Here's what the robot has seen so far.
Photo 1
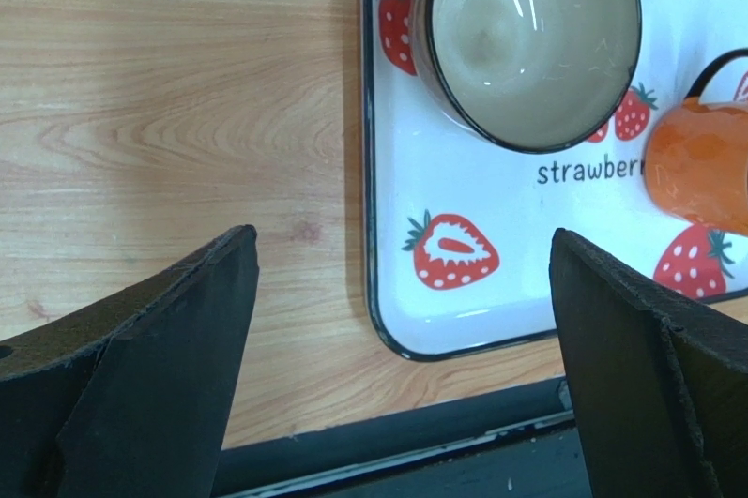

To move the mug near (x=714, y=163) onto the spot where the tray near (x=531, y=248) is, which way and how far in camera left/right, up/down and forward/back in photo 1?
0.110 metres to the left, 0.054 metres down and 0.019 metres forward.

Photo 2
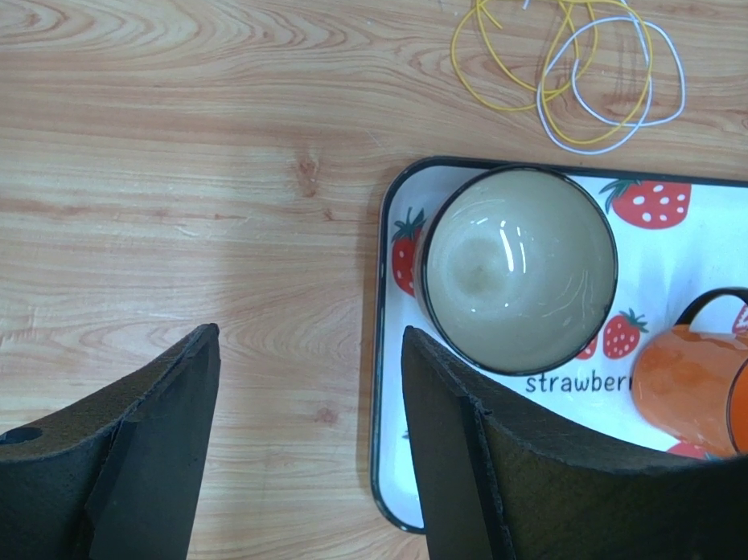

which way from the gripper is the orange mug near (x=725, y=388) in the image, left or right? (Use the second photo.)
Right.

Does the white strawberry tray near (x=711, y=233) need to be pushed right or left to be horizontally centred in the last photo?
Left.

